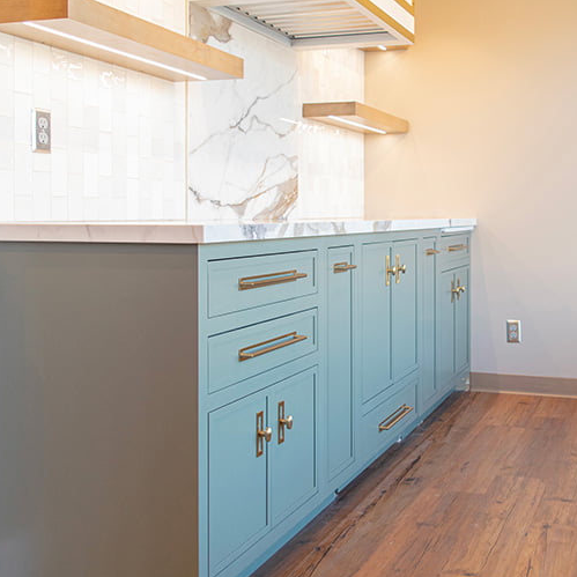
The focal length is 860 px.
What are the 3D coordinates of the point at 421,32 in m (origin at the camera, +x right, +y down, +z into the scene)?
(0.72, -1.39, 4.72)

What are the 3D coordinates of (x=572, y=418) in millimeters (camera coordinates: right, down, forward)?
(1321, 601, 4026)

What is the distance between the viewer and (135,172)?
2.85 m

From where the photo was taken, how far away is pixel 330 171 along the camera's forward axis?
4.46 meters

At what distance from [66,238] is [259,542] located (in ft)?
2.89

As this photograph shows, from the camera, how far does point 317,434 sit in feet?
8.20

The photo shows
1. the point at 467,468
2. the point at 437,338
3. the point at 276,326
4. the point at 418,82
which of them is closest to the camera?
the point at 276,326

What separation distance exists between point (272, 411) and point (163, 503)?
1.39ft

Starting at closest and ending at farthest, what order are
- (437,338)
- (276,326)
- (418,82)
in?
(276,326)
(437,338)
(418,82)

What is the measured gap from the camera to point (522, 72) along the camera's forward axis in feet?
14.8

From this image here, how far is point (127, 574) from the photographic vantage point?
1.90 m

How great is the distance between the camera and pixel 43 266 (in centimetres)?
197

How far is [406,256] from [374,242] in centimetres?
44

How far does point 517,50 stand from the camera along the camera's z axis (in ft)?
14.8

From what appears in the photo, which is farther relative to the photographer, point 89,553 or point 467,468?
point 467,468

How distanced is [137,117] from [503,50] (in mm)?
2458

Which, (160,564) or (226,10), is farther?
(226,10)

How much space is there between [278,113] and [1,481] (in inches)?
91.4

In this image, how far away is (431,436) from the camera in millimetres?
3657

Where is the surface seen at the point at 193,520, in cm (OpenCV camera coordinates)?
(-20, 50, 184)

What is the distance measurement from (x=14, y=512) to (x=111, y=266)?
0.64 meters

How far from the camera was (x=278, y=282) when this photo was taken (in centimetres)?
221
